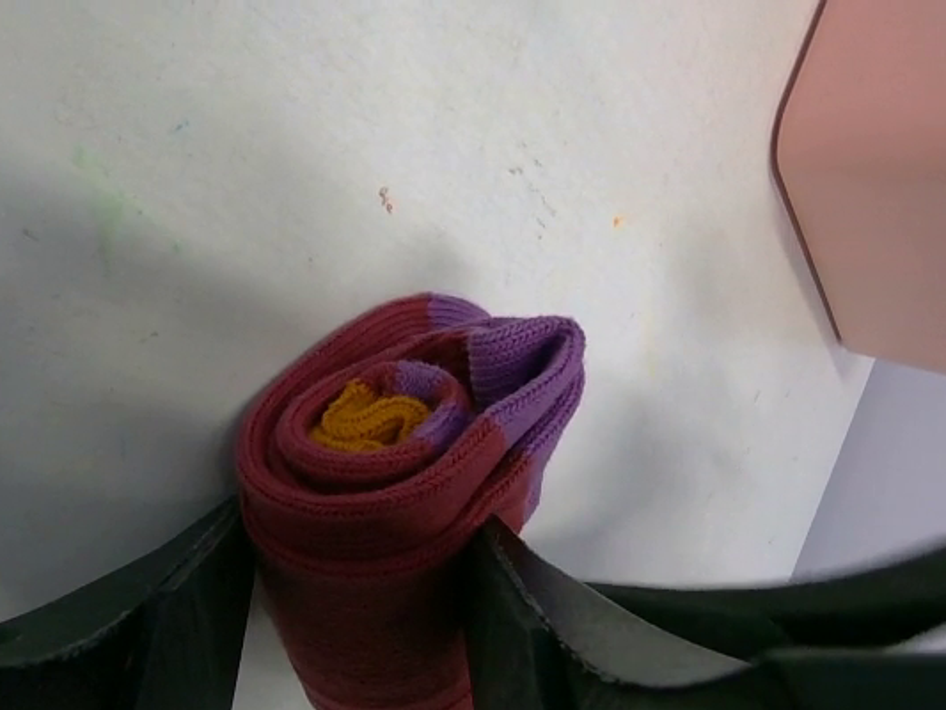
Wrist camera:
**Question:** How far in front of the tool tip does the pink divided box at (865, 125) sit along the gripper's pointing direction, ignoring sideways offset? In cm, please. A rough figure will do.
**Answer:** 19 cm

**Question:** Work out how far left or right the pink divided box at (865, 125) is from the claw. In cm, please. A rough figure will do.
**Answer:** 19 cm to the right

